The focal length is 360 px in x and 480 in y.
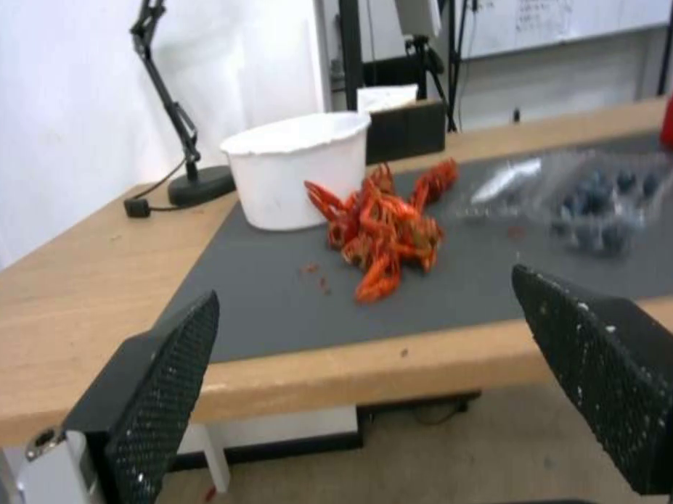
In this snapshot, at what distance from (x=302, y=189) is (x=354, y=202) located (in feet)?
0.235

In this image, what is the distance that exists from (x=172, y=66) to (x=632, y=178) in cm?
86.4

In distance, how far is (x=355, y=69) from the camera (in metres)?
0.950

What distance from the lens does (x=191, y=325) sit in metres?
0.099

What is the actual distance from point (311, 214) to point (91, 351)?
26.9cm

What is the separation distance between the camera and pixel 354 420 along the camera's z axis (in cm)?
113.5

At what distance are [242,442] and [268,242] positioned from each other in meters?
0.874

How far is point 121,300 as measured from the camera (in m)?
0.404

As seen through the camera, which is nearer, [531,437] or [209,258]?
[209,258]

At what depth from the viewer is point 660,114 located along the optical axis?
729 mm

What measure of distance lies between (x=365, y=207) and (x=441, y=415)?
38.63 inches

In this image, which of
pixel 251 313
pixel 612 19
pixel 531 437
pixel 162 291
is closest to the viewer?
pixel 251 313

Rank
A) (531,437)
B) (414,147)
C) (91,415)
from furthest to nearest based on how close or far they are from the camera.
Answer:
(531,437) → (414,147) → (91,415)

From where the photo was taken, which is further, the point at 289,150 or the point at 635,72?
the point at 635,72

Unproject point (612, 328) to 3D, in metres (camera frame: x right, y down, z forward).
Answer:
(0.064, 0.013, 0.082)

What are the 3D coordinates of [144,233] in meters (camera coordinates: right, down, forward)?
(-0.321, -0.023, 0.590)

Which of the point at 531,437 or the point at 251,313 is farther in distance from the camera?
the point at 531,437

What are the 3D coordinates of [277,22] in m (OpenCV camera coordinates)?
(-0.128, -0.374, 0.777)

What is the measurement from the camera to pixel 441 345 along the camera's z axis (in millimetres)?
269

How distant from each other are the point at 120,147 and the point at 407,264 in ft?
2.644

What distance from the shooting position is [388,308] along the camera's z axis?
0.314 meters

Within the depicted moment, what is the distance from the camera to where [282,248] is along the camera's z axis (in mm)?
448

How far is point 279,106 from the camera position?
813 mm
